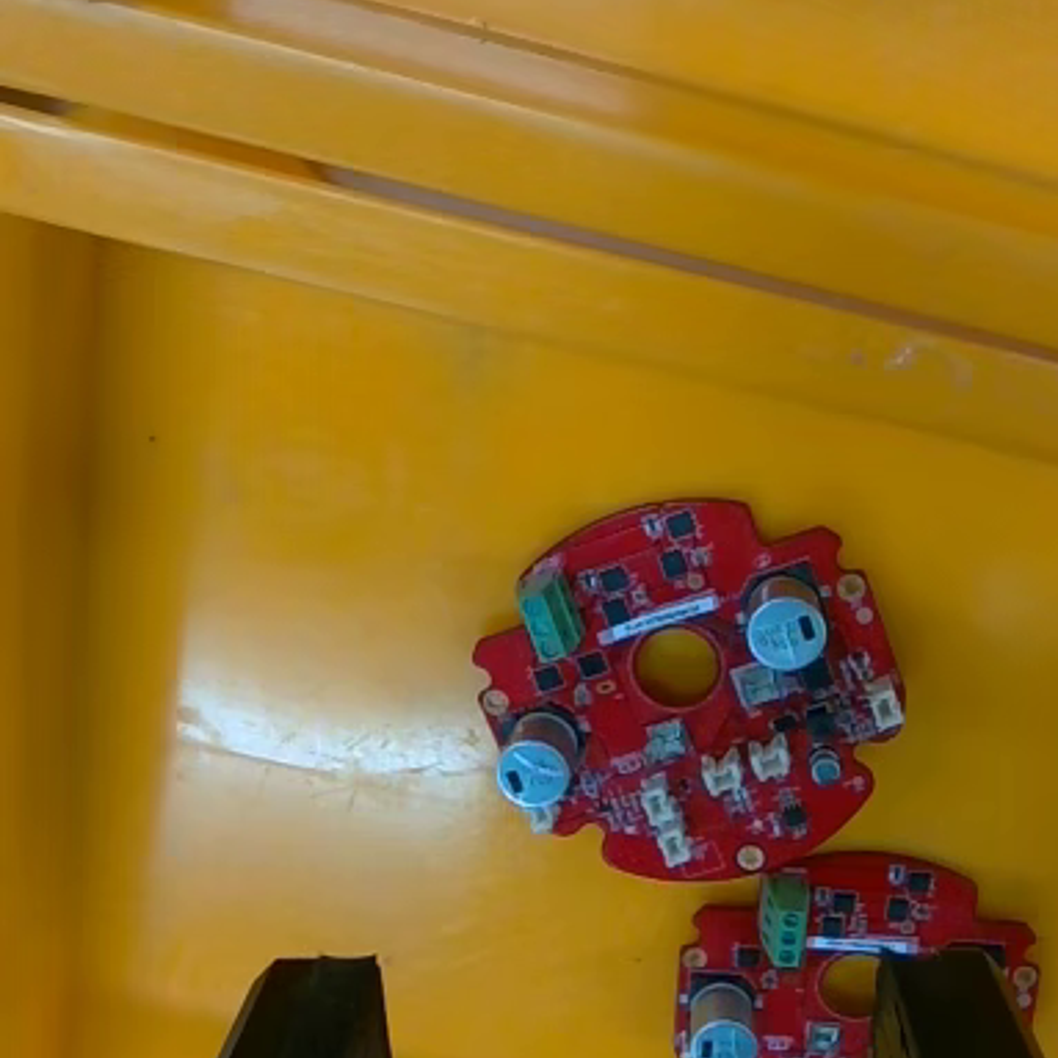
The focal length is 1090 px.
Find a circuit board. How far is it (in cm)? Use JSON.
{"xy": [799, 658], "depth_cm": 22.2}
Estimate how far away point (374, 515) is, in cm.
24.1
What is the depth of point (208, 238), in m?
0.157
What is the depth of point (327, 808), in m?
0.271
